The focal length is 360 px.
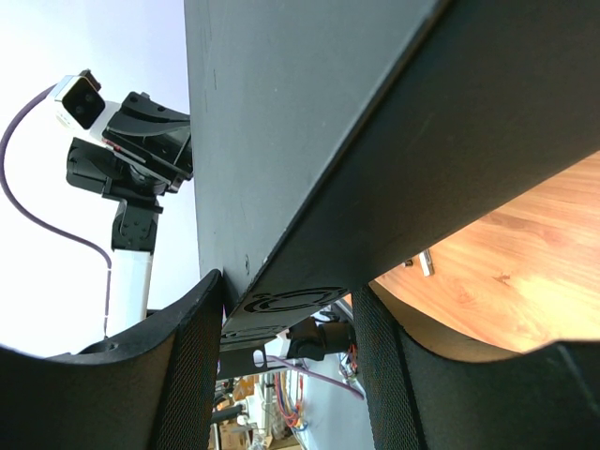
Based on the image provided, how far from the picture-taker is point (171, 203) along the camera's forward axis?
898 mm

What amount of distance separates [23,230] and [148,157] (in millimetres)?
647

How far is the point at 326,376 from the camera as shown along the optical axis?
89.2cm

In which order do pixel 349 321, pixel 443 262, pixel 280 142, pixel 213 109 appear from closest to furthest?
pixel 280 142 < pixel 213 109 < pixel 443 262 < pixel 349 321

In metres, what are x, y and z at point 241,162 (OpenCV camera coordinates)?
(-0.016, -0.017, 0.104)

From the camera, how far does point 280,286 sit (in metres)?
0.102

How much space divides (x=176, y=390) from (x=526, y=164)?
0.252 ft

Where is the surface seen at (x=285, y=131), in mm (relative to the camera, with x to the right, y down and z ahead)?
(-2, -17, 67)

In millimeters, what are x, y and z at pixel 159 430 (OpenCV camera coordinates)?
(-26, 39, 67)

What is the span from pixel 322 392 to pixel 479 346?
38.43 inches

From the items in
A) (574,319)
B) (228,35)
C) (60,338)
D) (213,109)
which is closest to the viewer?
(228,35)

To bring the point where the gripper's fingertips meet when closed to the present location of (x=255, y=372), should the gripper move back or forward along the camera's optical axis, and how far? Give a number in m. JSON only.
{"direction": "forward", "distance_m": 0.110}

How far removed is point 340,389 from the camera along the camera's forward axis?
32.66 inches

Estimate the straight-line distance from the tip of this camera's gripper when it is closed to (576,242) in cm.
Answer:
29.7

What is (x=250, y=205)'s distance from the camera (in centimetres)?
9.4

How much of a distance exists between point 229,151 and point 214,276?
0.044m

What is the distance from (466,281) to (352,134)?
1.487 ft

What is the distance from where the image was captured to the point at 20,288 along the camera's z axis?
0.856 metres

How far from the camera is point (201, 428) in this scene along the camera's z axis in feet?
0.287

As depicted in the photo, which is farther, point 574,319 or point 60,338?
point 60,338

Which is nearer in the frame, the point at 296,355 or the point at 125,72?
the point at 296,355

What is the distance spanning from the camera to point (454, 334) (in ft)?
0.256

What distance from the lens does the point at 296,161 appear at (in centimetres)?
6.2

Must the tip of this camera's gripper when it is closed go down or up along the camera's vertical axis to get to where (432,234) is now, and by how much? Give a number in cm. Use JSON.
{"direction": "up", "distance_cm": 1.8}

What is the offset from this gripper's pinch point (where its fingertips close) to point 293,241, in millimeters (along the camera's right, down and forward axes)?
(1, -17, -77)

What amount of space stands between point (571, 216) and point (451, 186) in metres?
0.335

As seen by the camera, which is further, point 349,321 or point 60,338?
point 60,338
